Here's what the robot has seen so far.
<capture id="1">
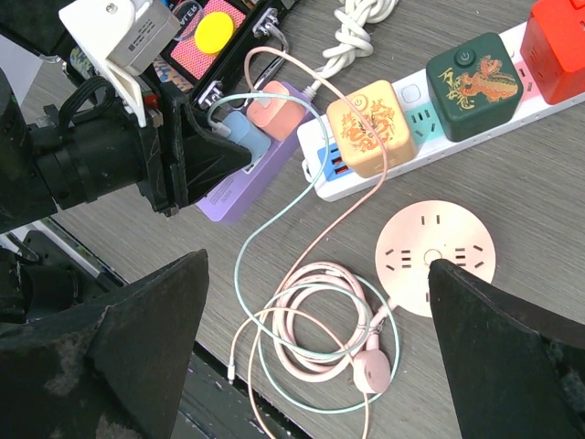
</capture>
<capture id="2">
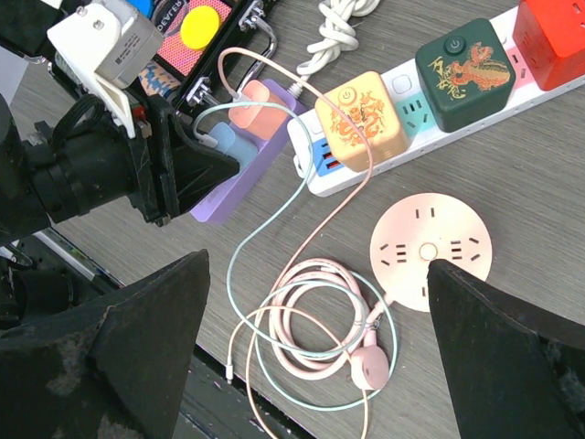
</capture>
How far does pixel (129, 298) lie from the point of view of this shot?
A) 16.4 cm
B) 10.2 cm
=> B)
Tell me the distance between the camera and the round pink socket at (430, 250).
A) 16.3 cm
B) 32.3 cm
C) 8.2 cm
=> B)
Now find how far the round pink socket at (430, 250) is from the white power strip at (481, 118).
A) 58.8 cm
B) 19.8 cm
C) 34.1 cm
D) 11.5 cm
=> D)
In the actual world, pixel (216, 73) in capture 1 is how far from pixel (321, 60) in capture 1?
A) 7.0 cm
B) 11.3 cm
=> B)
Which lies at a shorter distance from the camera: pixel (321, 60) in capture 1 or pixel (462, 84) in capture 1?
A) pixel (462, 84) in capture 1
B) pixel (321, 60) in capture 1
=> A)
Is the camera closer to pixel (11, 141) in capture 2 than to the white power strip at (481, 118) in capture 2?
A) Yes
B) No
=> A)
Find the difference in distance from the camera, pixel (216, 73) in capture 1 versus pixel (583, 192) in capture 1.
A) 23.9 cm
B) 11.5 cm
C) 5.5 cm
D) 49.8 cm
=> B)
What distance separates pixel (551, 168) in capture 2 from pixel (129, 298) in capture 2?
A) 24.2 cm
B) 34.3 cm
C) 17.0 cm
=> B)
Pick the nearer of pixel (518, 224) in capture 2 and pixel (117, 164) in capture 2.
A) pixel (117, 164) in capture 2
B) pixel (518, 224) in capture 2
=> A)
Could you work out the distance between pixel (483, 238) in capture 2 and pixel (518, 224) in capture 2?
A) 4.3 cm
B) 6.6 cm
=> A)
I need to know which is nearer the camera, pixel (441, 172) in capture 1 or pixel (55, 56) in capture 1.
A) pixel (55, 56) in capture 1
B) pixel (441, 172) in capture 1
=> B)
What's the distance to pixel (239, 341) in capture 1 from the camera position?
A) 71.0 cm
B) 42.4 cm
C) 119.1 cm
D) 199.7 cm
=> B)
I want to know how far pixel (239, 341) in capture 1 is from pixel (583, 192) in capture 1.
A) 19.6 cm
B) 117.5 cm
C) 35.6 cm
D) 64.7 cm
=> C)
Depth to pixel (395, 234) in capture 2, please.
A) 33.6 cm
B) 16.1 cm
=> A)
